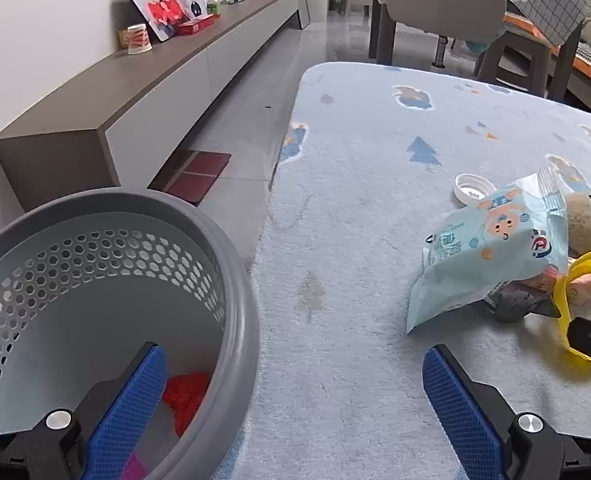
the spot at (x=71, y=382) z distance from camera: 31.5cm
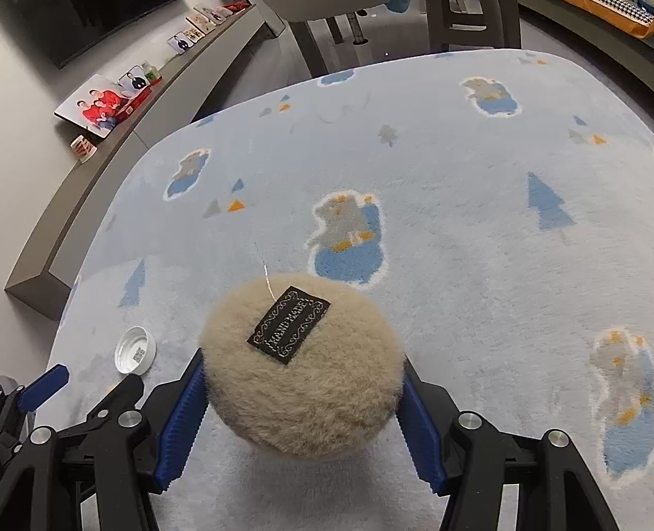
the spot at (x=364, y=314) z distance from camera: 10.4cm
